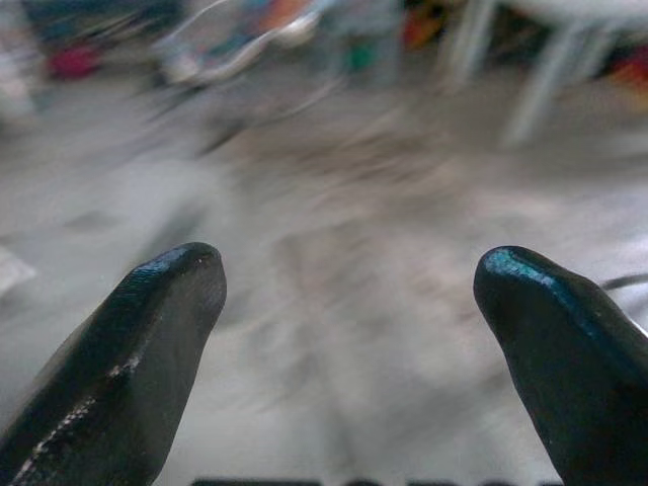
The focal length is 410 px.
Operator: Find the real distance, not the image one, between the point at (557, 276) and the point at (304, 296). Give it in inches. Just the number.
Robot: 35.7
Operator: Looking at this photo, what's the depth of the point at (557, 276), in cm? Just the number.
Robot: 7.7
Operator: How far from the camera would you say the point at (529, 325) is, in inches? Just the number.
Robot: 3.2
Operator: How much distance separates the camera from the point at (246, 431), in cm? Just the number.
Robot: 78.6
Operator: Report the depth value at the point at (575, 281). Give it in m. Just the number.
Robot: 0.075
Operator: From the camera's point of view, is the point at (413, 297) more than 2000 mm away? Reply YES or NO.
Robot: NO
